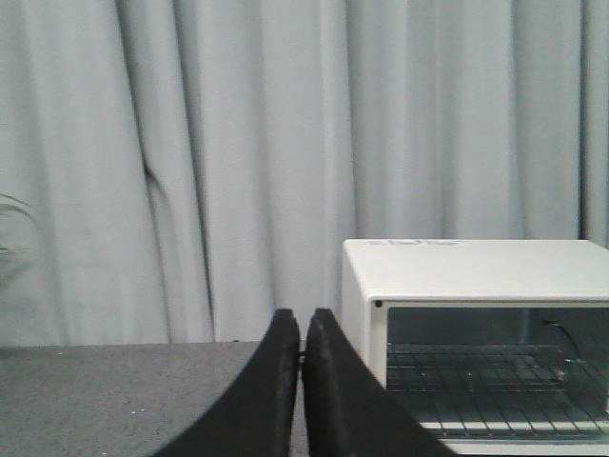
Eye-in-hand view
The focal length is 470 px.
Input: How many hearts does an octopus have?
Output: Three hearts
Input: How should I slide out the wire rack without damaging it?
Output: Grip its front edge and pull straight
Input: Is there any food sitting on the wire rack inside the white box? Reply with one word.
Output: No
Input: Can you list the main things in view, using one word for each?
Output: Curtain, box, rack, gripper
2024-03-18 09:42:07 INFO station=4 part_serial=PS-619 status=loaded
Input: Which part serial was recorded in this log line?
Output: PS-619
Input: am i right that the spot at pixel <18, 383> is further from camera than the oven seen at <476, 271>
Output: yes
